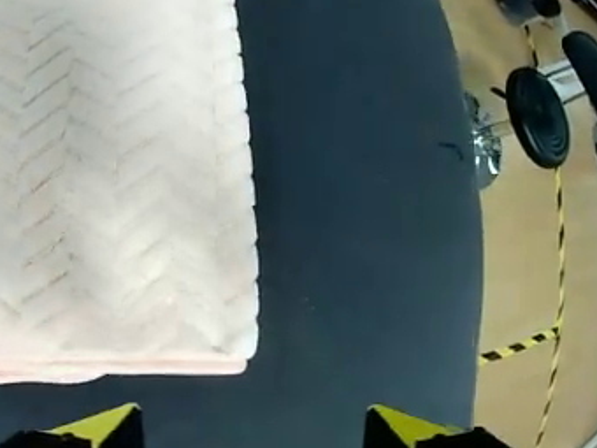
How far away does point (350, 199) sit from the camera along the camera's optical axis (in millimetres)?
226

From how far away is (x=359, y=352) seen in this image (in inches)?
8.81

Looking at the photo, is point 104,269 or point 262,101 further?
point 262,101

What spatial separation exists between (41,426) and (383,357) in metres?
0.226

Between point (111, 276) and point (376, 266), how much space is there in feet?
0.509

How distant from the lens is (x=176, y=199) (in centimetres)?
16.5

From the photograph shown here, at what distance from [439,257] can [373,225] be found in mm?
59

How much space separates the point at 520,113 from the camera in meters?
0.839

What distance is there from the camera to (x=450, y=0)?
3.991 ft

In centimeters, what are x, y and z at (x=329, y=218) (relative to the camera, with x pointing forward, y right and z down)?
(22.1, 1.8, -0.3)

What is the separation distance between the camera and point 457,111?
259 millimetres

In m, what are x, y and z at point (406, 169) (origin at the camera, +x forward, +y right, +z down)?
(0.240, 0.072, -0.038)

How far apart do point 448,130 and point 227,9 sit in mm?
172

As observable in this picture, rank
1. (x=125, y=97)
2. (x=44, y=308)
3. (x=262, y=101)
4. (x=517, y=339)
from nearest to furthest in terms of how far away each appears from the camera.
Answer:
(x=44, y=308) → (x=125, y=97) → (x=262, y=101) → (x=517, y=339)

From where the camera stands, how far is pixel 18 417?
0.501 feet

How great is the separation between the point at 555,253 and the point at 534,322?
1.041ft

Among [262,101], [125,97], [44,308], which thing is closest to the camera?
[44,308]

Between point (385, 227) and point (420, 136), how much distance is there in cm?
7.2

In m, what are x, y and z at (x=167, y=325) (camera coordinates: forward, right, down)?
(0.156, -0.059, 0.045)

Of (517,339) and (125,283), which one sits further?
(517,339)

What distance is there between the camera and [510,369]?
4.036ft

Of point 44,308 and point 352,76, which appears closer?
point 44,308

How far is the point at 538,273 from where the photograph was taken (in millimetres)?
1292
